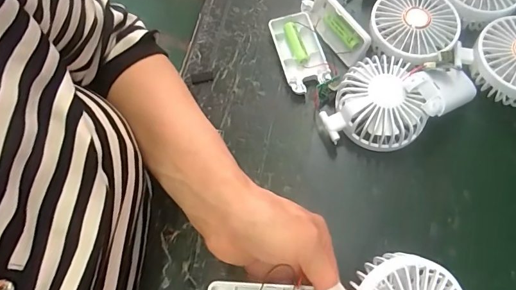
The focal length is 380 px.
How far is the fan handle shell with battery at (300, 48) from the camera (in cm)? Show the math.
Endpoints: (277, 17), (305, 93)
Real span ≈ 8.5 cm
Span in the image = √((305 − 277)² + (93 − 17)²) = 81 px
Distance = focal length × real span ÷ span in the image = 380 × 8.5 ÷ 81 = 39.9 cm
